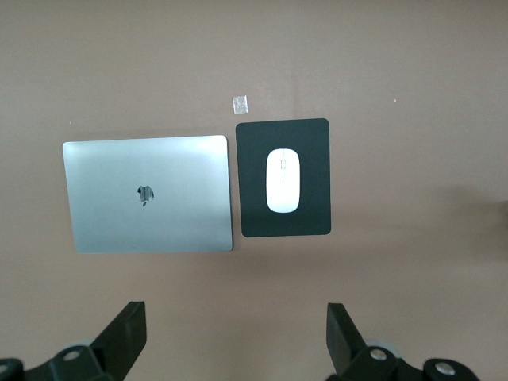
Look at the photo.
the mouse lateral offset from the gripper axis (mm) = 56 to the right
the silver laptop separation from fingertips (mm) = 445
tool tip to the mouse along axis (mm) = 390
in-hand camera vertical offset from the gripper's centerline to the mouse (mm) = 87 up
